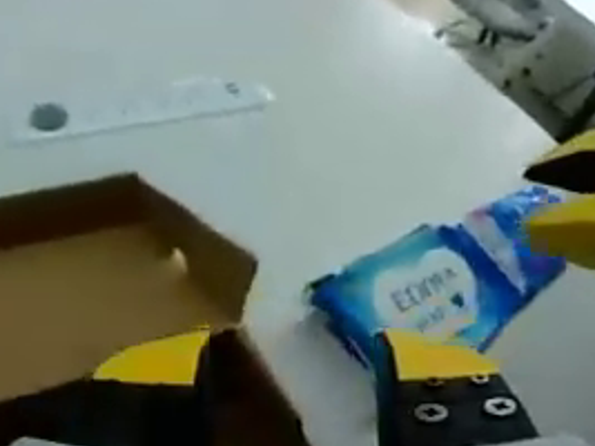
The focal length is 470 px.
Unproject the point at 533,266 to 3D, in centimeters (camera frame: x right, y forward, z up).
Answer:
(22.9, 42.1, -5.1)

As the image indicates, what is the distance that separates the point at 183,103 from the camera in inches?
18.87

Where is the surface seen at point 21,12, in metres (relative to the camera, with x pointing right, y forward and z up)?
(-0.365, 0.491, 0.256)

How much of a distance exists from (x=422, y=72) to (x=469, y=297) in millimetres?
443

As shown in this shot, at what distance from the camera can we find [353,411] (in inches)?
12.77

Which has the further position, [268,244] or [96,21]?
[96,21]

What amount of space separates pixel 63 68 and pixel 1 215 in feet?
0.801

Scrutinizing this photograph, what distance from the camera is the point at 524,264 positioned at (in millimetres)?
416

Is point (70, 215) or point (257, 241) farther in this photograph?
point (257, 241)

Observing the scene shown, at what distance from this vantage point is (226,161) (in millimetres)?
444

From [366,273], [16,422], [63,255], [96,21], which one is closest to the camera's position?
[16,422]

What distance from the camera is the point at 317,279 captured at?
0.387 meters

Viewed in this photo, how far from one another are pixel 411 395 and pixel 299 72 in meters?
0.547

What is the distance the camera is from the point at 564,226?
16.2 centimetres

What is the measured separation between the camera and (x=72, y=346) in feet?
0.717

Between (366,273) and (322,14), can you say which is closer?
(366,273)

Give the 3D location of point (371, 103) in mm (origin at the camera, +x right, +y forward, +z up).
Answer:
(96, 591, 153)

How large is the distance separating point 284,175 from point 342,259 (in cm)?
10.5

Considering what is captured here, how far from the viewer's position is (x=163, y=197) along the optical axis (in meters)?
0.308

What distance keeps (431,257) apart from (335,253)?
0.084 metres

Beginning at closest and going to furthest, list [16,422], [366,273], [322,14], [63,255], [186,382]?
[186,382] → [16,422] → [63,255] → [366,273] → [322,14]

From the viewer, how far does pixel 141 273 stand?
0.938 feet

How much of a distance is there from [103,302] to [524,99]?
2.892 meters
